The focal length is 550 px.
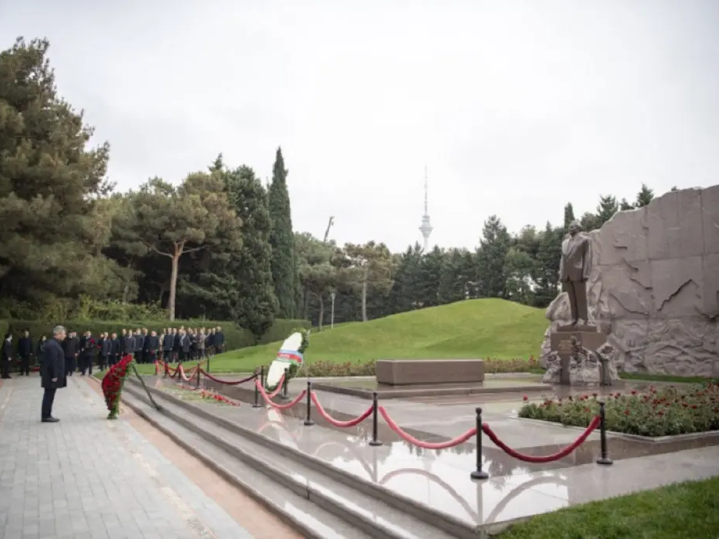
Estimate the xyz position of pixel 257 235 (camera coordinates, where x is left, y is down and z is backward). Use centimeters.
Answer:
(838, -274, -4475)

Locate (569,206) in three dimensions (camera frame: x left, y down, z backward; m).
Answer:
(-22.96, -6.91, -60.63)

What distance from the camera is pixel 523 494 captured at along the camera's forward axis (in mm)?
5639

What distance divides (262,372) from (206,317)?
30797 mm

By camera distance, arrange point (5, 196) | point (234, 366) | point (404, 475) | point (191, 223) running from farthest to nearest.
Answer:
point (191, 223) > point (234, 366) > point (5, 196) > point (404, 475)

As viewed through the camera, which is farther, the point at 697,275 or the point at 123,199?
the point at 123,199

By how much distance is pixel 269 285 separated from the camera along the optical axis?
43.3 metres

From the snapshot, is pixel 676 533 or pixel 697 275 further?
pixel 697 275

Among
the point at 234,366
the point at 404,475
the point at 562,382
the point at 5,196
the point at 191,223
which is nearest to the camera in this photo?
the point at 404,475

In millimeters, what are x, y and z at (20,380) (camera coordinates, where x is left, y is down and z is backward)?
(13142, 4302, -20975)

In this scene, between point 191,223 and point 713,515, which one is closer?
point 713,515

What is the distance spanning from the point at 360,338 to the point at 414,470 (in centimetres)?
3160

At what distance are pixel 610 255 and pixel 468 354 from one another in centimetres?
984

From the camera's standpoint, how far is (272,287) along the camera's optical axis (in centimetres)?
4338

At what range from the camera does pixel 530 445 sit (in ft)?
26.9

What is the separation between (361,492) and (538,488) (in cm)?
192

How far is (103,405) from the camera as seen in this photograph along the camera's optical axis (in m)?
14.5

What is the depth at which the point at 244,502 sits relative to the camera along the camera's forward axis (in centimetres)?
647

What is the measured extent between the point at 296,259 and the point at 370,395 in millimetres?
49208

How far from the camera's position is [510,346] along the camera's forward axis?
33.3 m

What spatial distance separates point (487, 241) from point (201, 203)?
145 ft

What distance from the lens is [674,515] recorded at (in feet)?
15.9

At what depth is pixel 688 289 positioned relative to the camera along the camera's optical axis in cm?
2078
